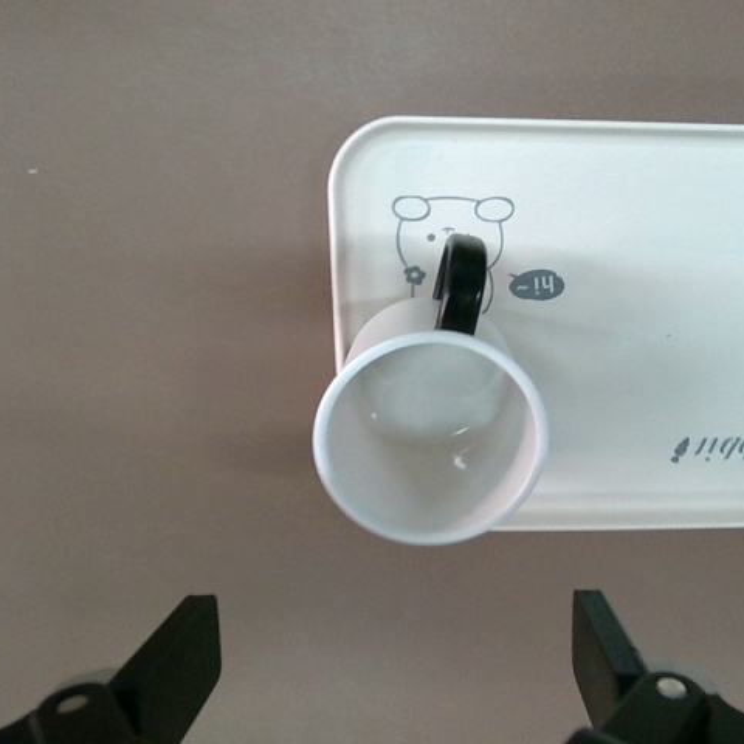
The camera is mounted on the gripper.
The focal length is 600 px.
### If the cup were slid to the bear drawing, which way would it move in the image, down or up?
up

### In the displayed image, does the cup lie down or up relative to the black loop handle?
down

### Based on the image, should the gripper go left or right to approach the black loop handle?
right

### Does the gripper overshoot the bear drawing with its fingertips when it advances 9 centimetres in its pointing direction? (yes/no)
no

